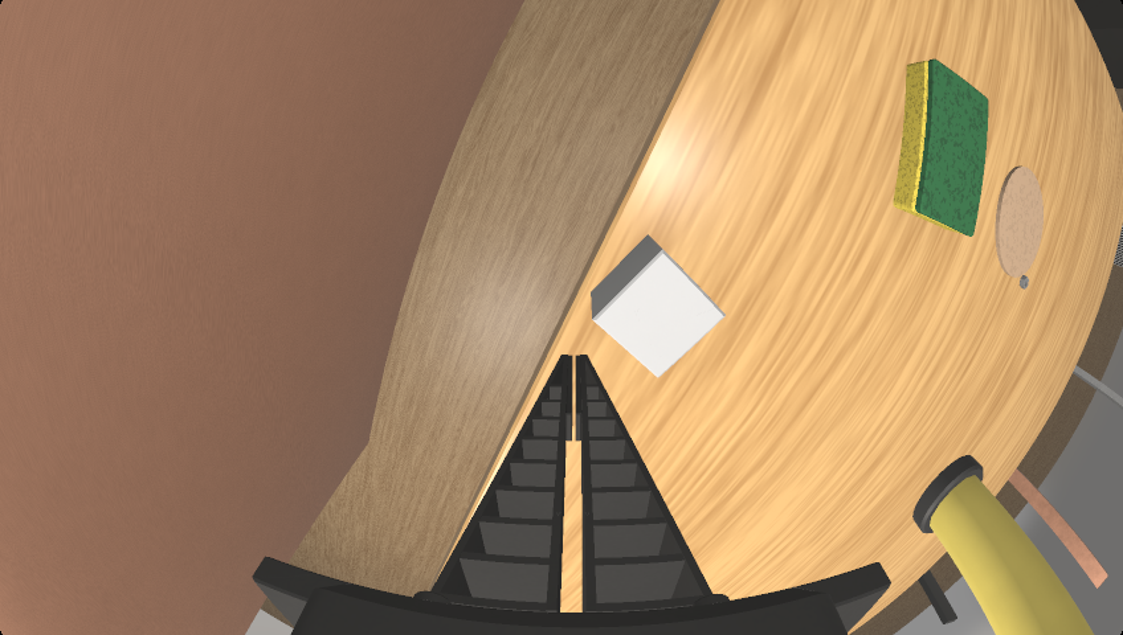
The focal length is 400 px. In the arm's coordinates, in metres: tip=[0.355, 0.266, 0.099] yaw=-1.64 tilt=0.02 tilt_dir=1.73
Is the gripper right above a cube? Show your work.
Cube: at (653, 307)
Where the gripper would land: (577, 308)
Error right in the image ≈ 0.030 m
Error up in the image ≈ 0.014 m
Image right, in the arm's axes = (cos(yaw), sin(yaw)) = (cos(-1.64), sin(-1.64)) = (-0.069, -0.998)
Image up, in the arm's axes = (-sin(yaw), cos(yaw)) = (0.998, -0.069)
Move = error right * image right + error up * image up = 0.030 * (-0.069, -0.998) + 0.014 * (0.998, -0.069) = (0.012, -0.031) m
Target = tip + move = (0.355, 0.266) + (0.012, -0.031) = (0.367, 0.235) m
Length of the move = sqrt(0.012^2 + (-0.031)^2) = 0.033 m
Lined up (within 0.02 m)? 0.033 >= 0.02, so no
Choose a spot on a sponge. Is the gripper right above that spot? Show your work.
Sponge: at (942, 147)
Where the gripper would land: (577, 308)
Error right in the image ≈ 0.192 m
Error up in the image ≈ 0.102 m
Image right, in the arm's axes = (cos(yaw), sin(yaw)) = (cos(-1.64), sin(-1.64)) = (-0.069, -0.998)
Image up, in the arm's axes = (-sin(yaw), cos(yaw)) = (0.998, -0.069)
Move = error right * image right + error up * image up = 0.192 * (-0.069, -0.998) + 0.102 * (0.998, -0.069) = (0.089, -0.199) m
Target = tip + move = (0.355, 0.266) + (0.089, -0.199) = (0.444, 0.067) m
Length of the move = sqrt(0.089^2 + (-0.199)^2) = 0.218 m
Lined up (within 0.02 m)? 0.218 >= 0.02, so no
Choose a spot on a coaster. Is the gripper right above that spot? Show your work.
Coaster: at (1001, 225)
Where the gripper would land: (577, 308)
Error right in the image ≈ 0.305 m
Error up in the image ≈ 0.069 m
Image right, in the arm's axes = (cos(yaw), sin(yaw)) = (cos(-1.64), sin(-1.64)) = (-0.069, -0.998)
Image up, in the arm's axes = (-sin(yaw), cos(yaw)) = (0.998, -0.069)
Move = error right * image right + error up * image up = 0.305 * (-0.069, -0.998) + 0.069 * (0.998, -0.069) = (0.048, -0.309) m
Target = tip + move = (0.355, 0.266) + (0.048, -0.309) = (0.403, -0.043) m
Length of the move = sqrt(0.048^2 + (-0.309)^2) = 0.313 m
Lined up (within 0.02 m)? 0.313 >= 0.02, so no
